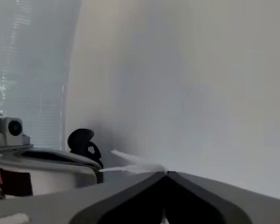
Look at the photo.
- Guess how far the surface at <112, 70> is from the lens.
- 1.13 m
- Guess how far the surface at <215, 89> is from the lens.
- 0.44 m
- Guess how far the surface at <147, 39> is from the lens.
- 0.76 m
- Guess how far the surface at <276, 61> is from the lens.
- 0.28 m
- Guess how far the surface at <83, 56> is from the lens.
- 1.17 m
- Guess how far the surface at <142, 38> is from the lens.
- 0.80 m
